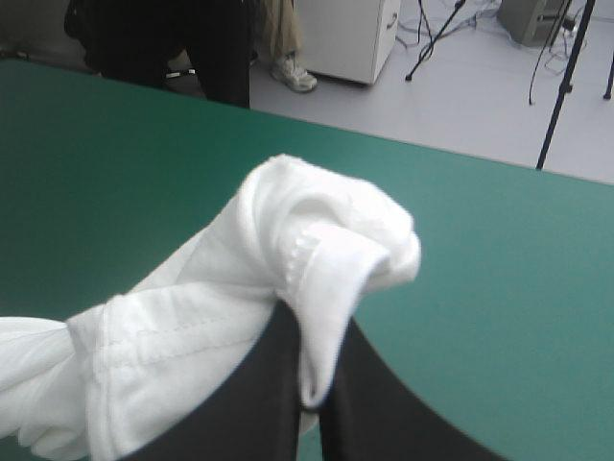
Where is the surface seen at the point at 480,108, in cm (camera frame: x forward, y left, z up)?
(211.7, -77.2, 44.3)

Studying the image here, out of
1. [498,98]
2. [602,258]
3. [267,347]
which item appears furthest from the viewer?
[498,98]

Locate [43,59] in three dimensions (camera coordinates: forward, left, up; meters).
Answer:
(2.310, 1.268, 0.718)

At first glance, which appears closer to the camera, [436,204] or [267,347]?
[267,347]

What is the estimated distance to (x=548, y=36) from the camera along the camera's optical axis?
242.9 cm

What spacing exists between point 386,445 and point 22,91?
99.5cm

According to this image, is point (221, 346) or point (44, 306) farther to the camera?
point (44, 306)

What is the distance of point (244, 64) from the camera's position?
1.260 m

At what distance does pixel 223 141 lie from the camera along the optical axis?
2.544ft

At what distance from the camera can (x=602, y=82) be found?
7.335ft

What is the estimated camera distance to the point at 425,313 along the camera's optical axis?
56.2 cm

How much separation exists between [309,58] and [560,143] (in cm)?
113.9

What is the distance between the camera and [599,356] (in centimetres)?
52.3

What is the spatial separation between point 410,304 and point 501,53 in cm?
224.0

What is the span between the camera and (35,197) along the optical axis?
692mm

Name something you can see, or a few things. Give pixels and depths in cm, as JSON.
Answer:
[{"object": "T-shirt", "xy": [317, 250], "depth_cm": 11.2}]

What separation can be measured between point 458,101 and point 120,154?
1.751 metres

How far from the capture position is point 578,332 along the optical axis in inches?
21.36
